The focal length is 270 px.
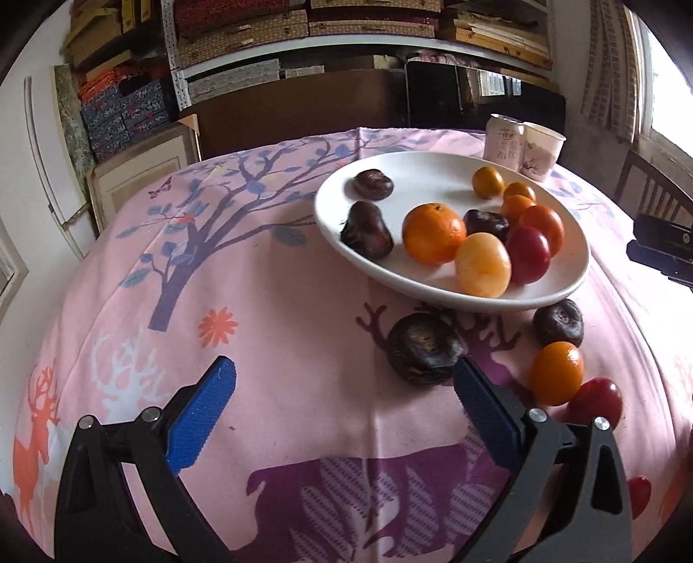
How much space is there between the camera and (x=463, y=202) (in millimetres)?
257

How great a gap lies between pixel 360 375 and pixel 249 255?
0.145 m

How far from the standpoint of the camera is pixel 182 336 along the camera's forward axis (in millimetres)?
168

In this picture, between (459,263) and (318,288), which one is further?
(318,288)

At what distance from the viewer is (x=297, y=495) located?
0.098 metres

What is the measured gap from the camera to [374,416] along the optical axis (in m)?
0.125

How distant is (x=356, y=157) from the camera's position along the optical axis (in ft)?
1.214

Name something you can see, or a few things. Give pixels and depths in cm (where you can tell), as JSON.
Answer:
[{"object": "red plum", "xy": [597, 400]}, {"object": "large dark fruit", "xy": [423, 354], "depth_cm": 12.4}, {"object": "white plate", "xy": [571, 277], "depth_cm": 14.4}, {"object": "pink patterned cloth", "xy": [259, 282], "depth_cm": 19.9}, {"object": "smaller dark fruit", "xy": [557, 321], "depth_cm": 12.8}]

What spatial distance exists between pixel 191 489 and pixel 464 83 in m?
2.877

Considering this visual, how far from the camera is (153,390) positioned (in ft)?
0.447

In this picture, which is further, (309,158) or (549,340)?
(309,158)

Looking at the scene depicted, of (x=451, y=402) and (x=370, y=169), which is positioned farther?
(x=370, y=169)

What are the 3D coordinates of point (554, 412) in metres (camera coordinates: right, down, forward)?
(0.125, 0.075, 0.106)

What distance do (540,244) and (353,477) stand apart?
0.180 metres

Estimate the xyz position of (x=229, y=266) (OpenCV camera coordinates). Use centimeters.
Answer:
(-9.8, -1.6, 21.6)

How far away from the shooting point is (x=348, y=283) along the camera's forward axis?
19.1cm

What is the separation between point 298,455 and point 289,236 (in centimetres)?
18.5

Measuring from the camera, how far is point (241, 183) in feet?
1.143
